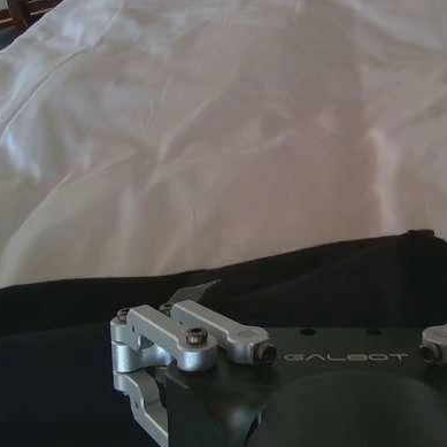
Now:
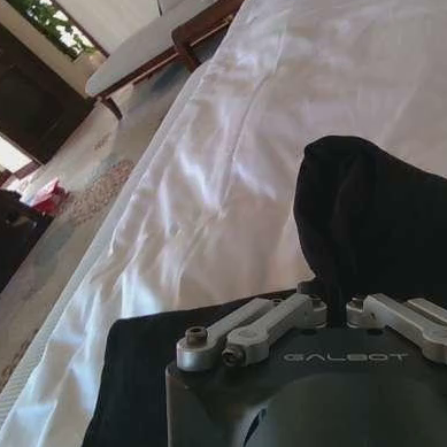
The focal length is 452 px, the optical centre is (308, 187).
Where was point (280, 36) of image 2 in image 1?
[113, 14]
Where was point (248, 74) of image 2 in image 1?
[68, 45]
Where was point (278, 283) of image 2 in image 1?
out of view
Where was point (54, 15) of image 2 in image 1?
out of view
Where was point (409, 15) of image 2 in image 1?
[241, 24]
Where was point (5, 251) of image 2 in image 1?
out of view
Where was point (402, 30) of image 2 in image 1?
[229, 36]
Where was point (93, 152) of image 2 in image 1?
out of view
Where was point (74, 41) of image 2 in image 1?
out of view
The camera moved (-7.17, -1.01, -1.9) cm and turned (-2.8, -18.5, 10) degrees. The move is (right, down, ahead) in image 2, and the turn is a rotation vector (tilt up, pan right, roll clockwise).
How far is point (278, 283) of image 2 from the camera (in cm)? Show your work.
In image 1: out of view, so can't triangulate
Depth by eye ≈ 39.4 cm
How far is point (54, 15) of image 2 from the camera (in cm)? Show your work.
In image 1: out of view, so can't triangulate
Depth by eye ≈ 513.0 cm
